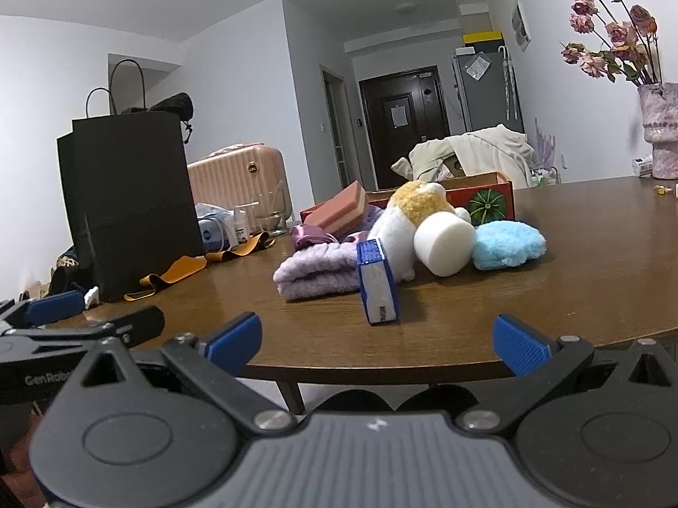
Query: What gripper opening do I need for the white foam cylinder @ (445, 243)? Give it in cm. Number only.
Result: 5.9
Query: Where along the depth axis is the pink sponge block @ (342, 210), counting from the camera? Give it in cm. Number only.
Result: 45.6
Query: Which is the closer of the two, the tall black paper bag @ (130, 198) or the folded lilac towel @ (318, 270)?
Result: folded lilac towel
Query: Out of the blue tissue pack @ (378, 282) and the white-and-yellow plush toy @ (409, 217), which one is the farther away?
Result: white-and-yellow plush toy
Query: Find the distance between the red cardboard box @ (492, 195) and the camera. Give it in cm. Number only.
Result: 47.3
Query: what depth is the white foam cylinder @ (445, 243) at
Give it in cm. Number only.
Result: 33.4
